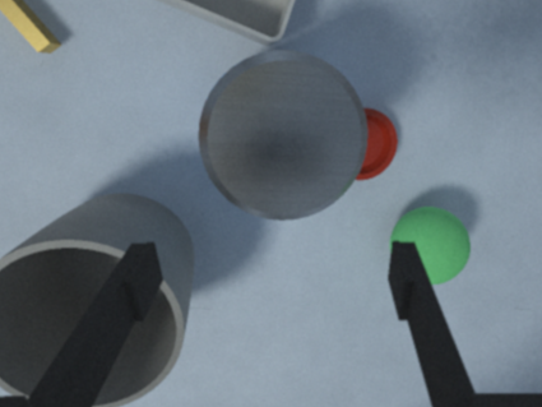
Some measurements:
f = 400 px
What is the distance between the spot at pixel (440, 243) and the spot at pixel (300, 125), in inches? 5.7
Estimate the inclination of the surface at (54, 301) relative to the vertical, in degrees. 4
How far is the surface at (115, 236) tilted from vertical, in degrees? 1
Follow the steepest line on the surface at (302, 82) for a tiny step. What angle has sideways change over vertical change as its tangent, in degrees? 90
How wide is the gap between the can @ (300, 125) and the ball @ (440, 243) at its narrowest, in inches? 3.1
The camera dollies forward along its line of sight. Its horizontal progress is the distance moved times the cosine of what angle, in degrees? 72
